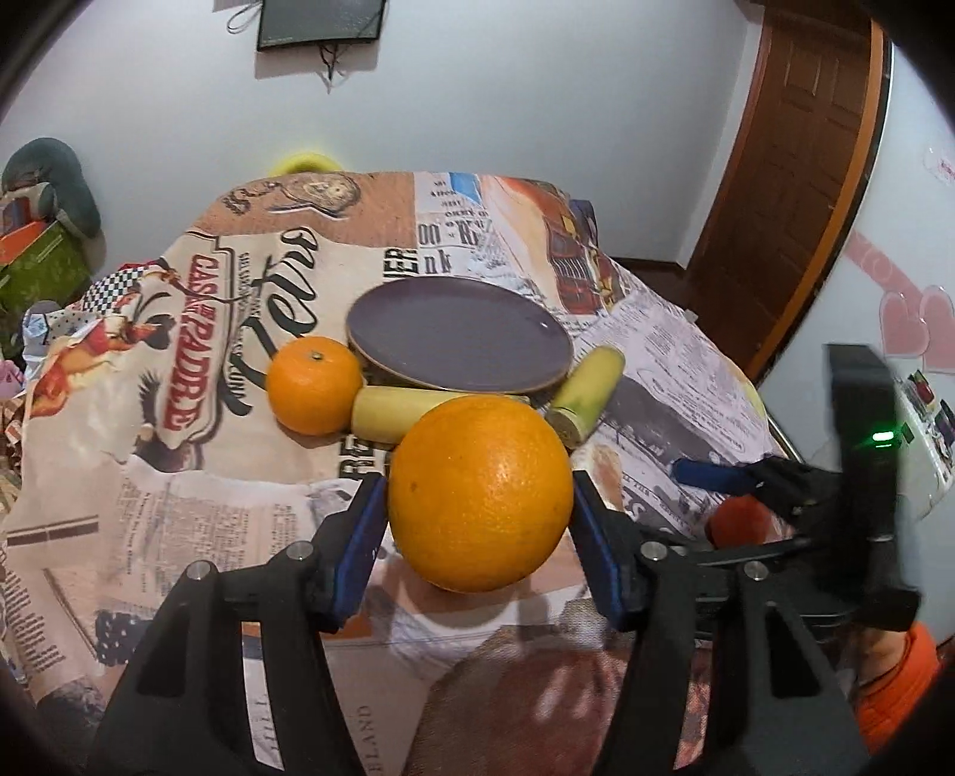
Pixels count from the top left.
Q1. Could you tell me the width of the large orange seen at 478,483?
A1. 53 millimetres

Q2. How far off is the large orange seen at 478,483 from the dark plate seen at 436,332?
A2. 241 millimetres

